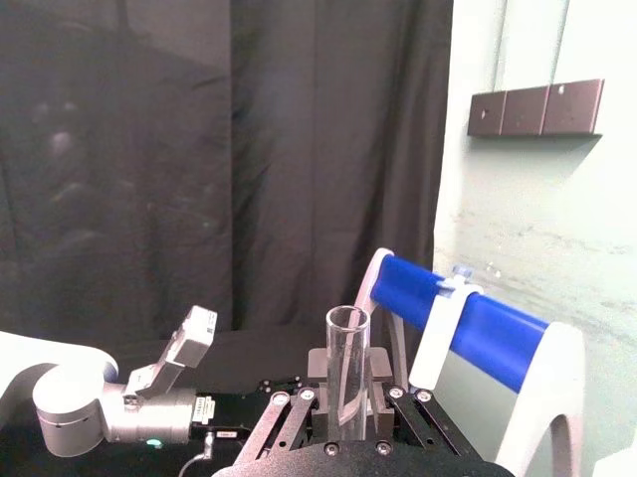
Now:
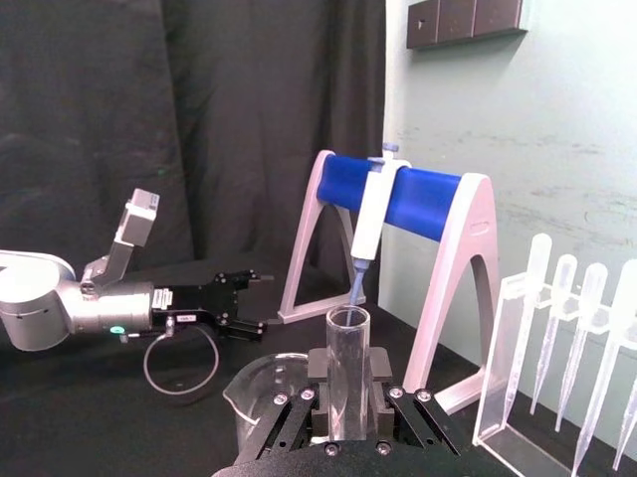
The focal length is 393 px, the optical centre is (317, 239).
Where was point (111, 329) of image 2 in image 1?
[148, 441]
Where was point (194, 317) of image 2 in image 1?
[235, 434]
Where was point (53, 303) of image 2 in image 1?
[93, 410]
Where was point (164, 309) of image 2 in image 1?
[205, 424]
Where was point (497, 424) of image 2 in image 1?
out of view
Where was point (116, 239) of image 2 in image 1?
[169, 359]
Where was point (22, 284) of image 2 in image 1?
[67, 389]
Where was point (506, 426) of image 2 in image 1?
out of view
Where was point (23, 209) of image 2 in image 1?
[75, 271]
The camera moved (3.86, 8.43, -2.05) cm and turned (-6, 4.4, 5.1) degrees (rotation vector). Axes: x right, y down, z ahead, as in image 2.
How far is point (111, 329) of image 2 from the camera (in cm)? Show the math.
Match in image 1: (148, 441)
Lens distortion: small
Corrected for the turn = (148, 441) rotated by (6, -4.4, -5.1) degrees = (137, 412)
Shift in y = 412 - 329 = 83 px
Pixels from centre = 412 - 239 = 173 px
Depth = (focal length * move down - pixels from centre * move ahead) / shift = (393 * 8.43 - 173 * (-2.05)) / 83 = (3312.99 - (-354.65)) / 83 = 3667.64 / 83 = 44.2 cm
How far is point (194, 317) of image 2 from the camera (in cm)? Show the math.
Match in image 1: (235, 434)
Lens distortion: small
Corrected for the turn = (235, 434) rotated by (6, -4.4, -5.1) degrees = (223, 395)
Shift in y = 395 - 317 = 78 px
Pixels from centre = 395 - 239 = 156 px
Depth = (focal length * move down - pixels from centre * move ahead) / shift = (393 * 8.43 - 156 * (-2.05)) / 78 = (3312.99 - (-319.8)) / 78 = 3632.79 / 78 = 46.6 cm
